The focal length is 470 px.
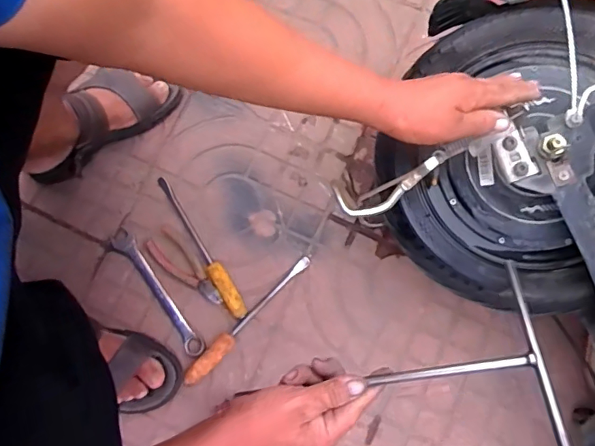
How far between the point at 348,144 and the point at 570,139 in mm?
352

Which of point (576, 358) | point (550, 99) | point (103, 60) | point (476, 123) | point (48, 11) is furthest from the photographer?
point (576, 358)

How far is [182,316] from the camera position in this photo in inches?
29.41

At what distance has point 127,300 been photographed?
0.757m

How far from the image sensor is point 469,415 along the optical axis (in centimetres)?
71.7

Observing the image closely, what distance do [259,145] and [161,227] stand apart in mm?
209

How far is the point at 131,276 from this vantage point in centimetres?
76.0

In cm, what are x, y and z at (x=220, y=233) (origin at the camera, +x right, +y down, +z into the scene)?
(-12.5, 1.7, 76.6)

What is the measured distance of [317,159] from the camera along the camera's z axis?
0.782m

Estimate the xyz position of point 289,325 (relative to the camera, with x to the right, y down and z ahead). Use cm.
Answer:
(-1.2, 15.9, 73.7)

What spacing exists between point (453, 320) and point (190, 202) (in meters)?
0.454

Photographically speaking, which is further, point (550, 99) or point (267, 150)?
point (267, 150)

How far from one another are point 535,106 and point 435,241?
0.193m

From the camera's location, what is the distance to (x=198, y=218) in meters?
0.771

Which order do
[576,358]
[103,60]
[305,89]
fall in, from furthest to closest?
[576,358] > [305,89] > [103,60]

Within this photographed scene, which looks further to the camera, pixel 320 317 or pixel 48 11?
pixel 320 317

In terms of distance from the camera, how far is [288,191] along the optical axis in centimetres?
77.5

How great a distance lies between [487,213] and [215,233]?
412 millimetres

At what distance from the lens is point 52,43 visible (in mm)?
308

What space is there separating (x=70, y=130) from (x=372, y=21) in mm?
524

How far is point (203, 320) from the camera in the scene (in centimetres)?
74.3

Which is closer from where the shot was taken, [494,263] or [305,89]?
[305,89]

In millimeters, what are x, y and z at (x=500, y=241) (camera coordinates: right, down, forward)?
(243, 22, 568)
